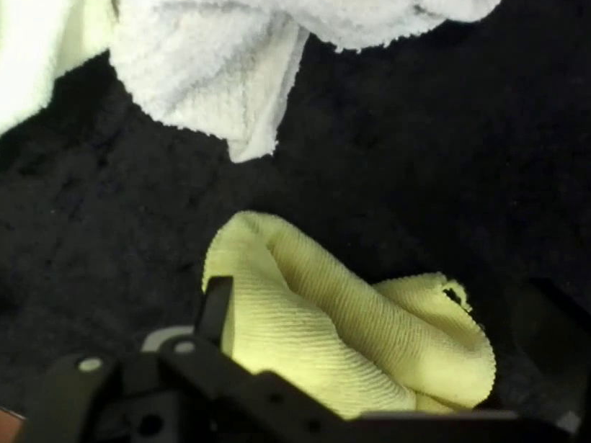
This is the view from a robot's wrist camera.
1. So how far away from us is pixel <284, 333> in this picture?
177 mm.
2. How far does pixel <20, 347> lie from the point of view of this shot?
270 mm.
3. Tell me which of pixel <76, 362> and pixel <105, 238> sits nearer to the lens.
Pixel <76, 362>.
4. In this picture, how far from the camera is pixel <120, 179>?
232 mm.
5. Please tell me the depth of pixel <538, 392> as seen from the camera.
266 mm.
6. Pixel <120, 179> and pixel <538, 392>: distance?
225 mm.
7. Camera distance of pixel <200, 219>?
238 mm.
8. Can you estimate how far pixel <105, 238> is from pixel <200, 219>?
47 mm.
